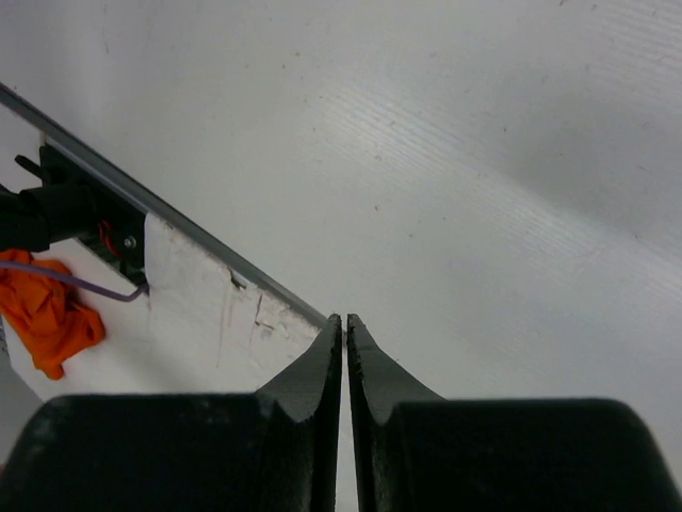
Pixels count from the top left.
The camera's distance to the surface at column 569, row 52 comes out to 213 mm.
The camera's distance to the surface at column 638, row 303 comes out to 235 mm.
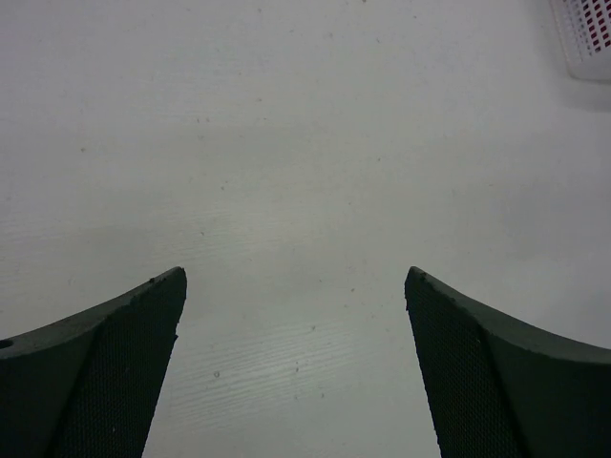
The camera's distance to the surface at column 462, row 235 comes out to 405 mm.
The camera's distance to the surface at column 67, row 241 comes out to 249 mm.
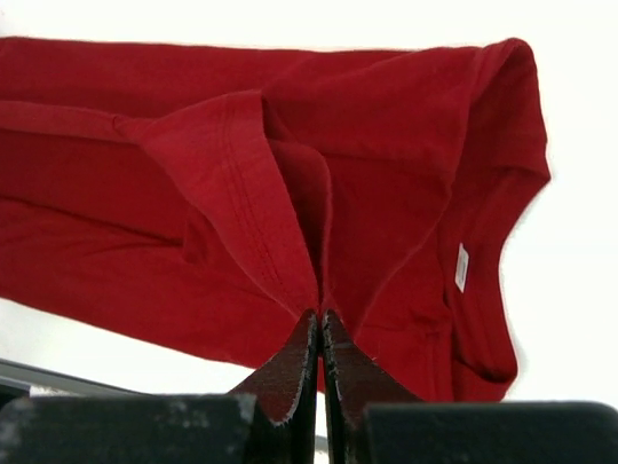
The camera's distance to the surface at column 98, row 154 comes out to 403 mm.
The camera's distance to the surface at column 506, row 80 comes out to 272 mm.
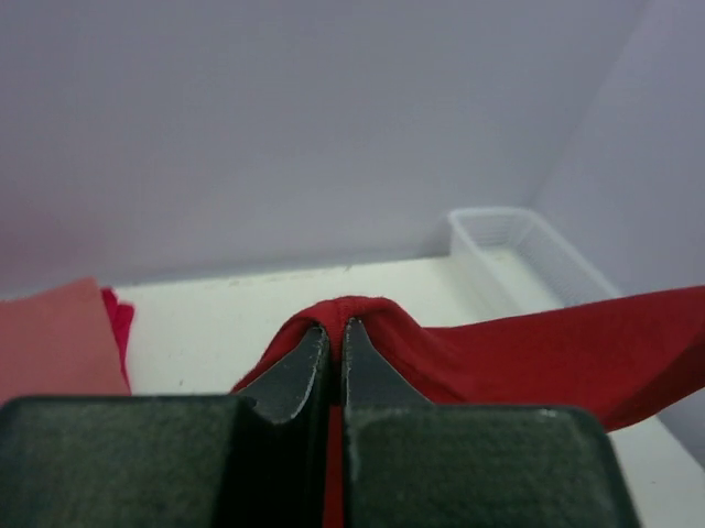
The camera's distance to the surface at column 549, row 141 comes out to 928 mm.
The camera's distance to the surface at column 12, row 277 comes out to 641 mm.
